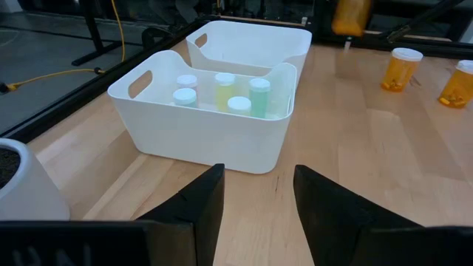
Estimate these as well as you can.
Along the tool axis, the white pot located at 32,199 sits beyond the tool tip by 4.9 cm.
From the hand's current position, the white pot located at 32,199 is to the left.
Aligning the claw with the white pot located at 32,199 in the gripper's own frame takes 16.0 cm to the left and 4.8 cm down.
